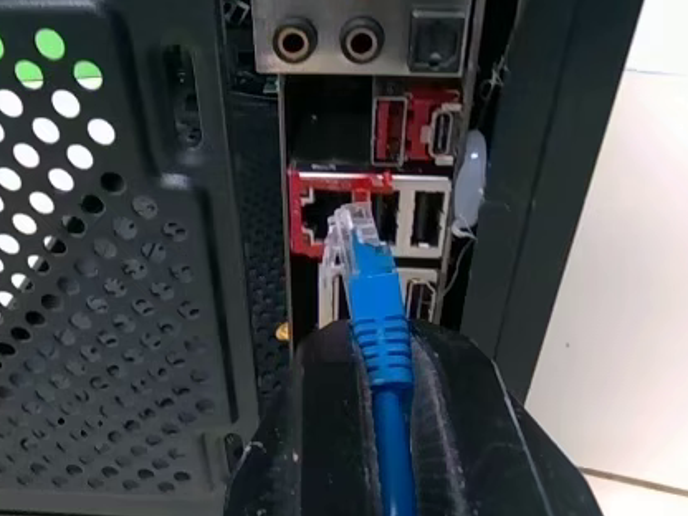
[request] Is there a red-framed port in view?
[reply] yes
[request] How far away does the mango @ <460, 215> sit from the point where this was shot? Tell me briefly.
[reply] The camera can't see the mango from here.
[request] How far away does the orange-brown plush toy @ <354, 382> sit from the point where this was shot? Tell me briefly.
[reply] I don't see the orange-brown plush toy anywhere in the frame.
